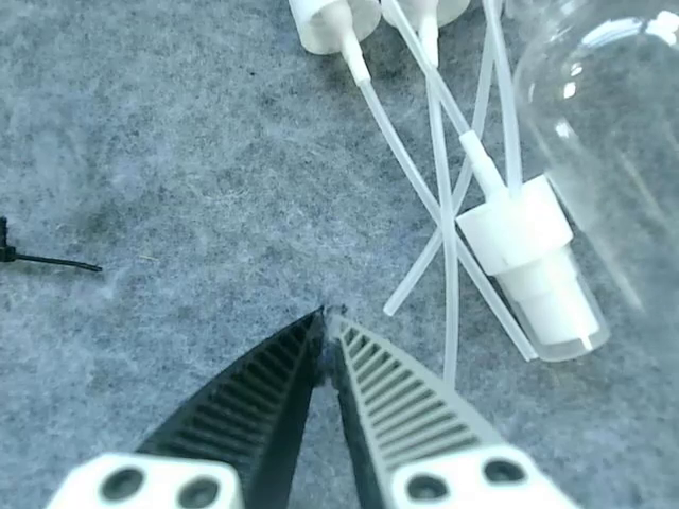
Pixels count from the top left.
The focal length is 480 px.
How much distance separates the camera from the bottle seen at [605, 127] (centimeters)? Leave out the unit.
12.2

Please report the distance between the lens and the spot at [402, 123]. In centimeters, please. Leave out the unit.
13.2

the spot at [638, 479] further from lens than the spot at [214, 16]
no

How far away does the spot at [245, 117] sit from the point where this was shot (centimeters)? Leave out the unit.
13.9

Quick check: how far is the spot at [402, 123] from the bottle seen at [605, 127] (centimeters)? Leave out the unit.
5.1

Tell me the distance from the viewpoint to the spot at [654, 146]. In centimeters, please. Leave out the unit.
12.0

